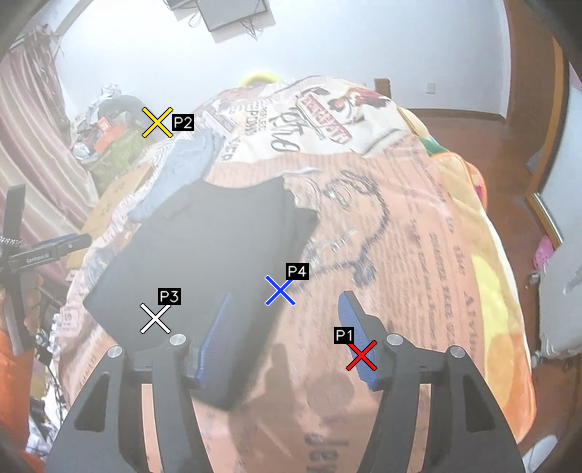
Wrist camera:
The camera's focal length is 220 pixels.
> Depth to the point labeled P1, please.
3.0 inches
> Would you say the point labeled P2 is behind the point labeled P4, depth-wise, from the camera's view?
yes
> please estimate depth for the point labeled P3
7.5 inches
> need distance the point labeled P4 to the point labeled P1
5.3 inches
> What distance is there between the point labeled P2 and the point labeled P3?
72.9 inches
